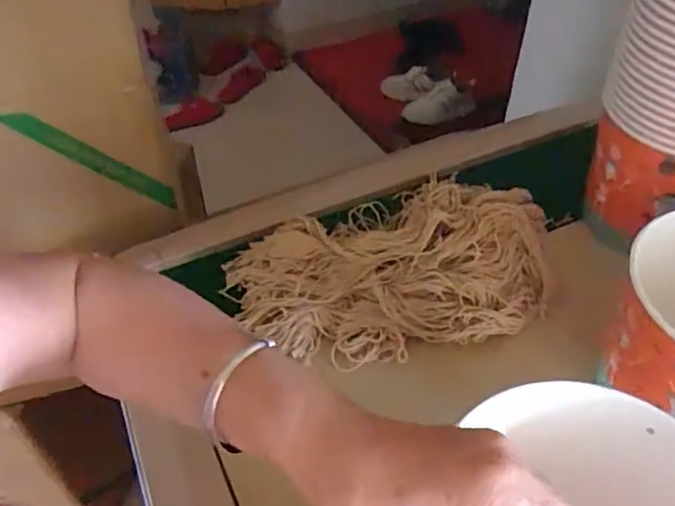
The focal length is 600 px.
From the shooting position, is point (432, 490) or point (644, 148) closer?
point (432, 490)

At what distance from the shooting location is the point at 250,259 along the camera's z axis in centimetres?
59.0

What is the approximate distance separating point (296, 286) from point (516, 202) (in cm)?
23.6

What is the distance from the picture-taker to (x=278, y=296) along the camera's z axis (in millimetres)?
551

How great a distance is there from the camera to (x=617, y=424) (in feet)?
1.14

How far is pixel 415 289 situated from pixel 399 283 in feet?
0.05

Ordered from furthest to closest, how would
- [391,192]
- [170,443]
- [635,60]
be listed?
[391,192], [635,60], [170,443]

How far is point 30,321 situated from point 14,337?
0.01 metres

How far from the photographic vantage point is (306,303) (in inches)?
20.89

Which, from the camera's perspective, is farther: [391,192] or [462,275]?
[391,192]

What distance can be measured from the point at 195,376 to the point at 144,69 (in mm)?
473

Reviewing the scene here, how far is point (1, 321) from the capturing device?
1.040ft

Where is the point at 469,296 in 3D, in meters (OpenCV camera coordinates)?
(0.117, 0.039, 0.525)

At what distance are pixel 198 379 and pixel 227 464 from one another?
0.501ft

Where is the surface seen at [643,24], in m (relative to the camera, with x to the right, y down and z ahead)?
(0.243, -0.181, 0.480)

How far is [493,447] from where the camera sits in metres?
0.24

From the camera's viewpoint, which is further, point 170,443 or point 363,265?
point 363,265

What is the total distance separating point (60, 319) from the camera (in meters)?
0.34

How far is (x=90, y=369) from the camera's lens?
348 millimetres

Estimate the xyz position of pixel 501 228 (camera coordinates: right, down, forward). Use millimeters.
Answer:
(154, -22, 559)

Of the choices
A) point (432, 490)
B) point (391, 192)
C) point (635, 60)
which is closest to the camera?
point (432, 490)

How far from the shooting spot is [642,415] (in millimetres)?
337

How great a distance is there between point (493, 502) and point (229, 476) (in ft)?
0.84
